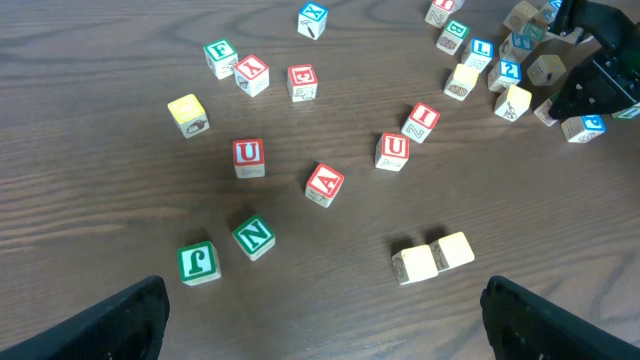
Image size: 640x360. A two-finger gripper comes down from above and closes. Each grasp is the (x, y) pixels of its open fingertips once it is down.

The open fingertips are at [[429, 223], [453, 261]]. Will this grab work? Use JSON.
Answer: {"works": false, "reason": "misses"}

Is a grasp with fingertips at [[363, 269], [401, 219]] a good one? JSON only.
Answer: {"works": false, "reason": "misses"}

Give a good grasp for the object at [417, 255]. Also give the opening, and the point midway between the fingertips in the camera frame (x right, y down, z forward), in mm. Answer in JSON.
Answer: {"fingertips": [[390, 293], [427, 241]], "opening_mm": 70, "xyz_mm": [89, 87, 330]}

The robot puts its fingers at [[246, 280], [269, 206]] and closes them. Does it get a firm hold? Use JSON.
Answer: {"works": true}

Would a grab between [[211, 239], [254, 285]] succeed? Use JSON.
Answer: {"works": false, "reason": "slips"}

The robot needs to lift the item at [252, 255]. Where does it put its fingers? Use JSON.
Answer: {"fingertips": [[233, 258], [275, 224]]}

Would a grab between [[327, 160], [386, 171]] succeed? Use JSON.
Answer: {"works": false, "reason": "finger_hits_object"}

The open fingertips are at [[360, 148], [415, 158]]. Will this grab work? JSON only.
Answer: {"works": true}

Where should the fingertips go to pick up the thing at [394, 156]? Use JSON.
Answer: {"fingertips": [[365, 152], [410, 159]]}

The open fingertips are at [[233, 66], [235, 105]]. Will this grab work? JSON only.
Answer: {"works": false, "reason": "slips"}

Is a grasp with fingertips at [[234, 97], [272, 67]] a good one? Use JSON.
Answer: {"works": true}

